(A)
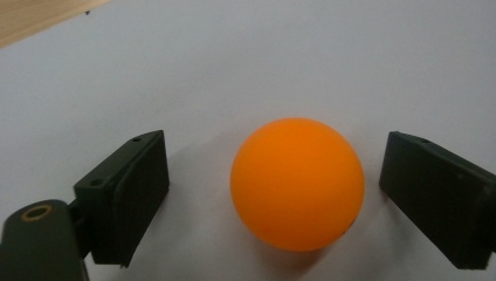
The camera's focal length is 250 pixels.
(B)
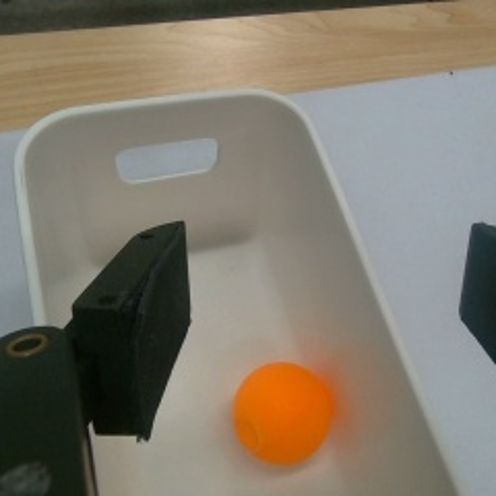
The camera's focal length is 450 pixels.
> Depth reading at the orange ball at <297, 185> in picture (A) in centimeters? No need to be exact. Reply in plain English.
7 cm, roughly.
